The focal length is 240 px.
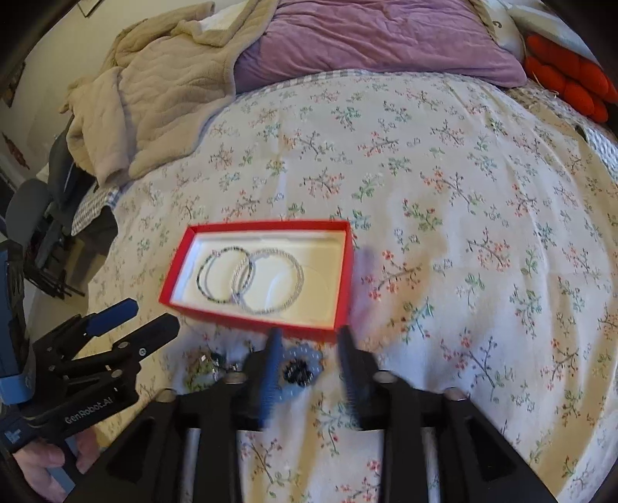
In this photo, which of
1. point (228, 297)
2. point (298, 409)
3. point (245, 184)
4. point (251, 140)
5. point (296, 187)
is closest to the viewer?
point (298, 409)

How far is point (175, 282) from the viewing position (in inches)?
8.79

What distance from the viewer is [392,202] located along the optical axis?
255mm

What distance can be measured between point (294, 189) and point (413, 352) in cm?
23.6

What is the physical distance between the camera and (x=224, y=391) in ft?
0.229

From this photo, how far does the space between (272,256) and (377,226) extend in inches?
4.63

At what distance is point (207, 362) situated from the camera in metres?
0.220

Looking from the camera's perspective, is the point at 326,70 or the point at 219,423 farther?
the point at 326,70

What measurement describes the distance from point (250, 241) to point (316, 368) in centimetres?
13.6

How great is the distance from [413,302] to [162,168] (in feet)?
1.769

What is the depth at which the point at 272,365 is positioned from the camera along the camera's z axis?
3.54 inches

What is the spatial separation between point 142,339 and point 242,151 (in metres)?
0.344

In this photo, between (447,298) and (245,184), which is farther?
(245,184)

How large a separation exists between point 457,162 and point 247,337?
336mm

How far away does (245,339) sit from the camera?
0.740ft

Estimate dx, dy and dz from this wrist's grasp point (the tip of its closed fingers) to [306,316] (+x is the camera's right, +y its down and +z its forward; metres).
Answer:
(-0.004, -0.001, 0.060)

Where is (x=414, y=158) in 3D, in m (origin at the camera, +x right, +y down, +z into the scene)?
(0.138, -0.150, 0.269)

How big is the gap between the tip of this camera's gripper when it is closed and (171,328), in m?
0.098

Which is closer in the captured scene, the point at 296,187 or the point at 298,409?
the point at 298,409

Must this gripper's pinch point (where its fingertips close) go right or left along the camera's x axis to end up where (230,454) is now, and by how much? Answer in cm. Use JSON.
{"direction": "left", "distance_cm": 2.2}

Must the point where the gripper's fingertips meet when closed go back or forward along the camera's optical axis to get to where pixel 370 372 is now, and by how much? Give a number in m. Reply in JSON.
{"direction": "back", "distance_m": 0.047}

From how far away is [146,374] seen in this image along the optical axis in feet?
0.760

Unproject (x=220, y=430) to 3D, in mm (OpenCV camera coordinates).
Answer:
(-25, 45, 53)

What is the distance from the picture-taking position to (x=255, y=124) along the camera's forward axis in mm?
358

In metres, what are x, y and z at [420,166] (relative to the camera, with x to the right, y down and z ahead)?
(0.142, -0.136, 0.261)

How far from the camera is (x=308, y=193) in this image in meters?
0.288

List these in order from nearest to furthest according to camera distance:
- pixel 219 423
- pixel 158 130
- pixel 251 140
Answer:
pixel 219 423 → pixel 251 140 → pixel 158 130
